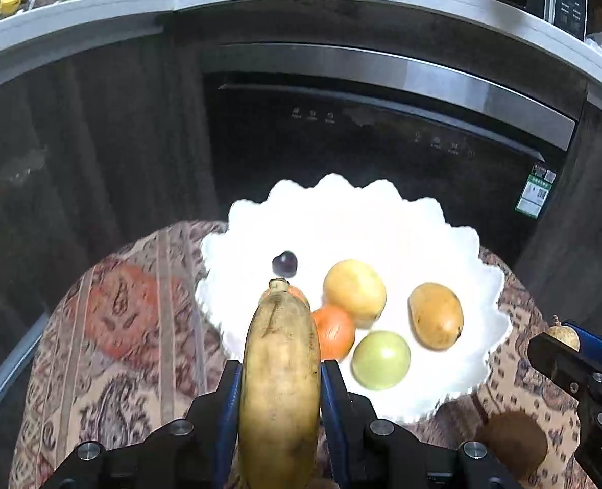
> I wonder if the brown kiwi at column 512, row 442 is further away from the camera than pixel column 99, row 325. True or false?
False.
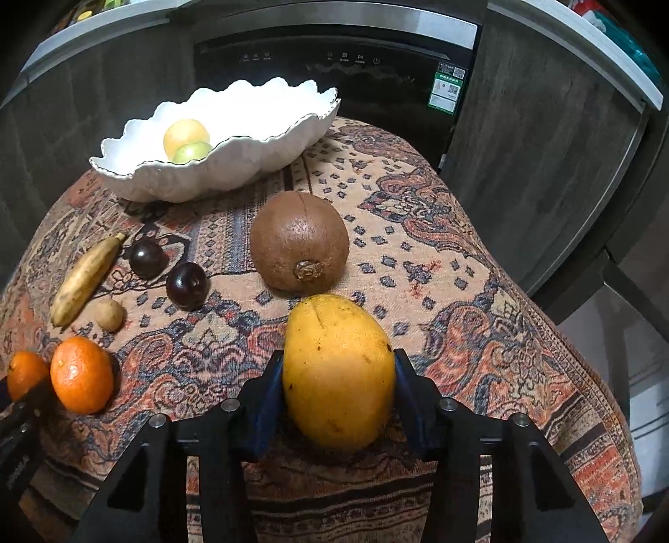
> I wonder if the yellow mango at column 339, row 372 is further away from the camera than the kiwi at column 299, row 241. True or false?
False.
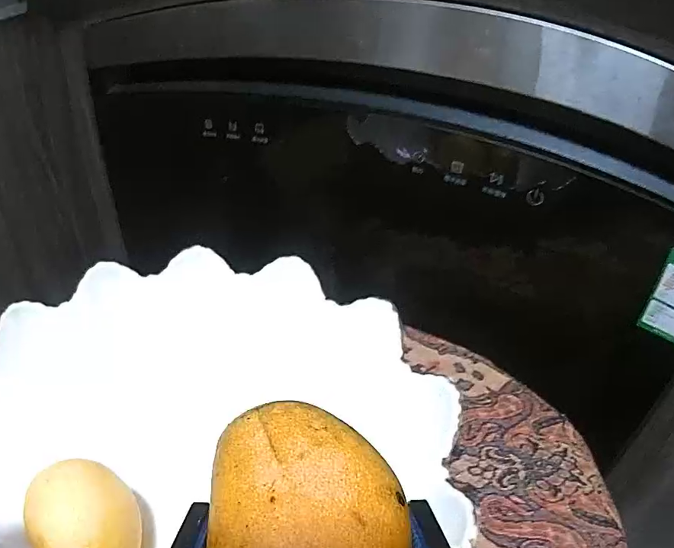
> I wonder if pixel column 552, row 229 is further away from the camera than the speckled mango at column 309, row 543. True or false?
True.
